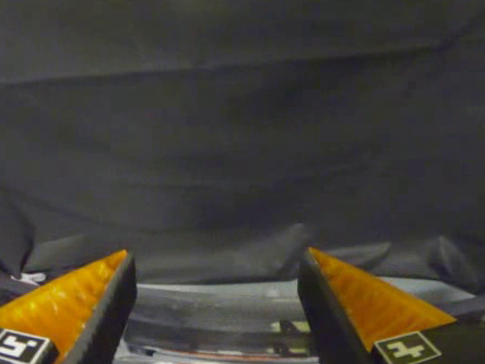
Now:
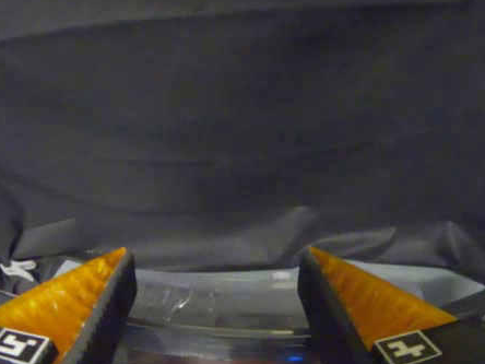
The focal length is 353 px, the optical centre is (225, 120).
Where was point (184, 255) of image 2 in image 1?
[187, 267]
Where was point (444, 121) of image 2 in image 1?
[429, 149]
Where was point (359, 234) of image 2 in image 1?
[354, 249]
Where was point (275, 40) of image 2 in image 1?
[269, 87]
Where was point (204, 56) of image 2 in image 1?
[206, 100]
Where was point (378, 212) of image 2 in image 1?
[371, 228]
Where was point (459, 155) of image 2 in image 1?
[446, 177]
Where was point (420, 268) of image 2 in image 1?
[413, 280]
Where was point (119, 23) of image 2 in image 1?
[129, 73]
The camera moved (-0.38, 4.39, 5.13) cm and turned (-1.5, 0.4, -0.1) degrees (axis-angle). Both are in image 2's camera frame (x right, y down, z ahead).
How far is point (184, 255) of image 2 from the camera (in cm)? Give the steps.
Match in image 1: (187, 267)
Lens distortion: too large to triangulate
Estimated depth ≈ 95.6 cm
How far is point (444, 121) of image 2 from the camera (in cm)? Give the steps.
Match in image 1: (429, 149)
Lens distortion: too large to triangulate
Estimated depth ≈ 51.2 cm
